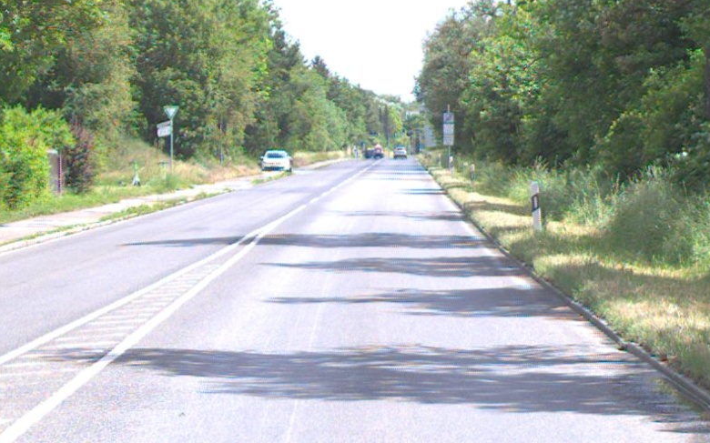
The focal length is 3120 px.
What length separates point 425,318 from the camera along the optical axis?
2933cm

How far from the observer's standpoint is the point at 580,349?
2498 cm

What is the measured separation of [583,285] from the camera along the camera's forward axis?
3480 centimetres

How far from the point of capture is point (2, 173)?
7694cm

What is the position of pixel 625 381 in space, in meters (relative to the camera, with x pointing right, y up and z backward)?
(1.85, -1.09, -21.29)

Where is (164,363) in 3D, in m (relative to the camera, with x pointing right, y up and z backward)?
(-1.40, -1.03, -22.88)

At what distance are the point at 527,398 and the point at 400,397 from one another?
31.8 inches

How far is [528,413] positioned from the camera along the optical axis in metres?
18.8

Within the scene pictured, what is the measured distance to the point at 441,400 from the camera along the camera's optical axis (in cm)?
1940

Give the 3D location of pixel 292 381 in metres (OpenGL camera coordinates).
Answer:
(-0.42, -1.08, -21.15)

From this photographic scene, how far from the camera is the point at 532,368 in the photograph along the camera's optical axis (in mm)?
22782

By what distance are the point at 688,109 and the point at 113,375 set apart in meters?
42.0

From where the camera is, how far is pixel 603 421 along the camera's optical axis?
18.4 metres

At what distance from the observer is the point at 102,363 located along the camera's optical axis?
22819 millimetres
